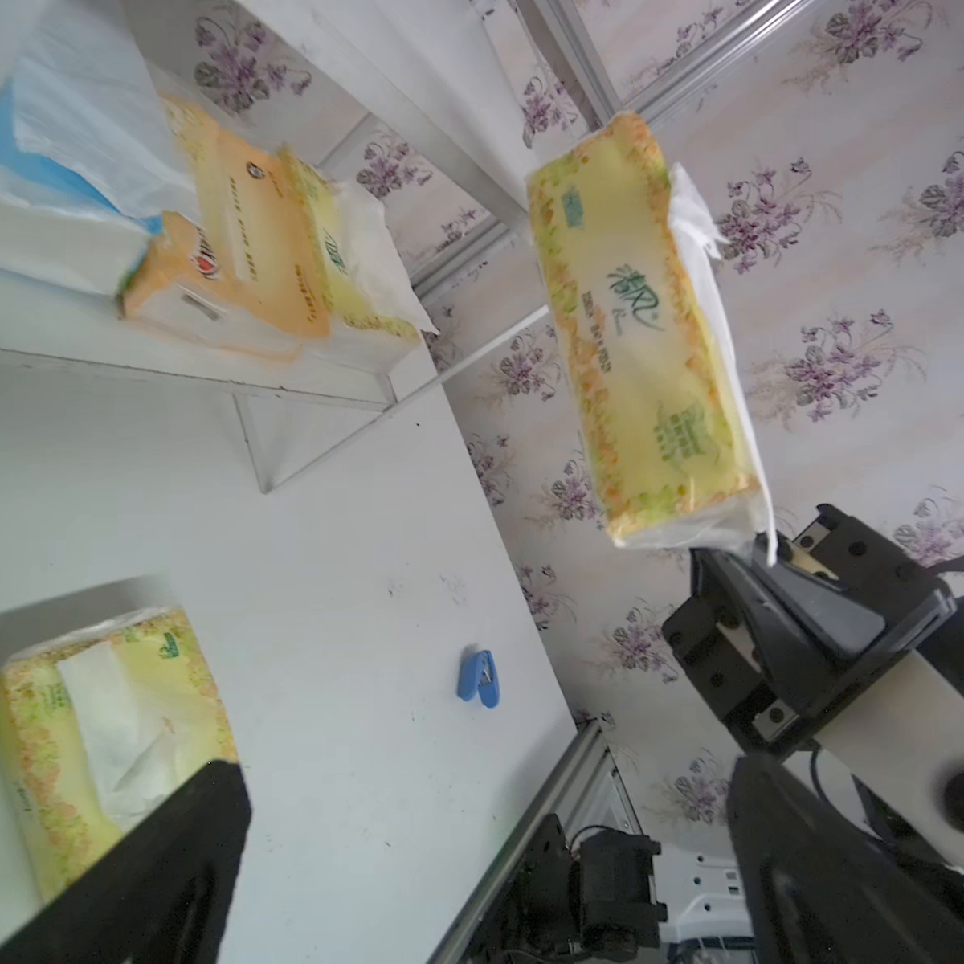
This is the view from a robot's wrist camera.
Camera-to-orange pack at pixel (223, 275) range (millimeters)? Answer: 270 millimeters.
State the lateral offset of the orange pack at pixel (223, 275) with respect to the gripper tips. Use millimeters. Answer: Looks like 134 millimeters left.
